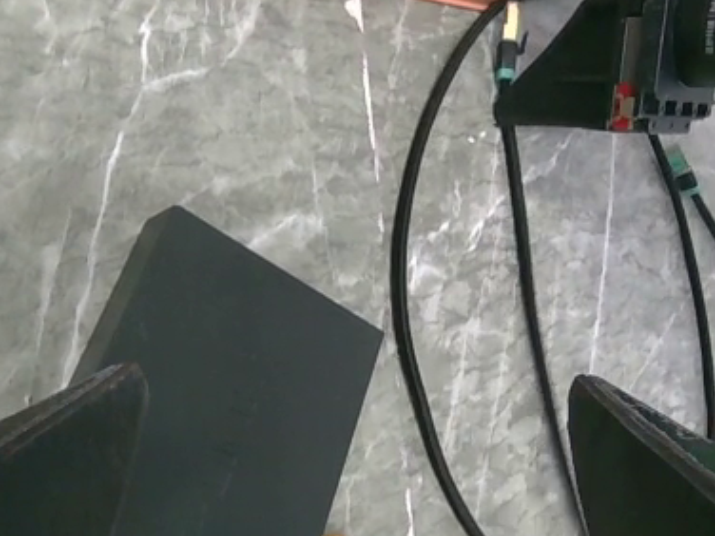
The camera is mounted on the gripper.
- viewer distance to the point at (276,436) (cm): 26.1
- which nearer the point at (643,335) or the point at (166,50): point at (166,50)
- the point at (493,23) or the point at (225,363) farther away: point at (493,23)
